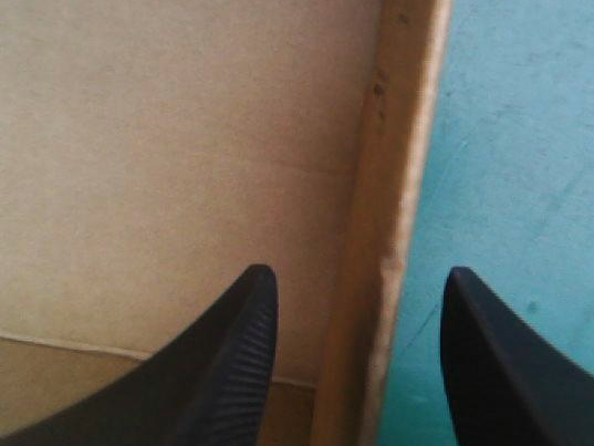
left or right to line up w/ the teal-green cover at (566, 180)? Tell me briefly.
I'd say right.
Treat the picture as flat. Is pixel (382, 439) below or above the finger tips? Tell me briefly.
Pixel (382, 439) appears below the finger tips in the picture.
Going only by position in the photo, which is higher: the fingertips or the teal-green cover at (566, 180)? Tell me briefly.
In the photo, the teal-green cover at (566, 180) appears higher than the fingertips.
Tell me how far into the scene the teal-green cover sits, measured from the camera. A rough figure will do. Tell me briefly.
It's 20cm away.
